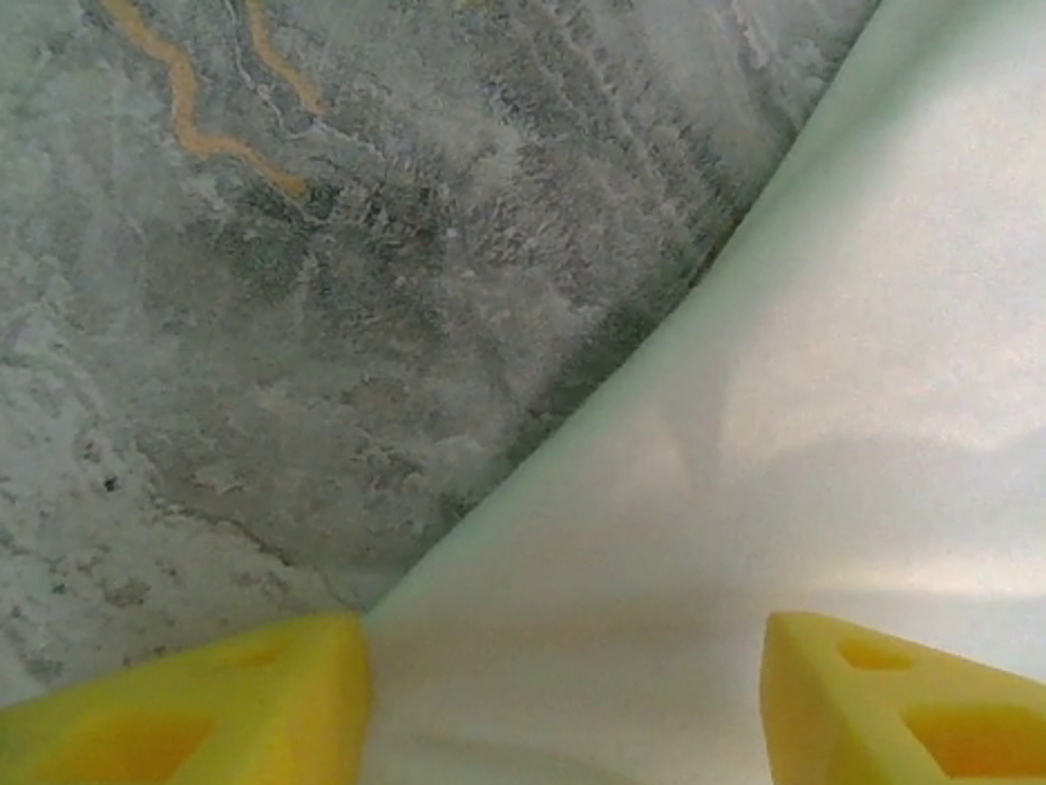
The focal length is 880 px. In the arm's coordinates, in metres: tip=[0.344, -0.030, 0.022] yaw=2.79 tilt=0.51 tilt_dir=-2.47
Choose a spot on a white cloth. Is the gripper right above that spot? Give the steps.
White cloth: pixel (942, 414)
Spot straight below the gripper: (544, 642)
Offset right in the picture ≈ 0.051 m
Offset up in the picture ≈ 0.023 m
Picture right, in the arm's axes = (cos(yaw), sin(yaw)) = (cos(2.79), sin(2.79)) = (-0.939, 0.344)
Picture up, in the arm's axes = (-sin(yaw), cos(yaw)) = (-0.344, -0.939)
Move = offset right × picture right + offset up × picture up = 0.051 × (-0.939, 0.344) + 0.023 × (-0.344, -0.939) = (-0.056, -0.004) m
Goal = tip + move = (0.344, -0.030) + (-0.056, -0.004) = (0.288, -0.034) m
Length of the move = √((-0.056)² + (-0.004)²) = 0.056 m
Lined up (within 0.02 m)? 0.056 ≥ 0.02, so no
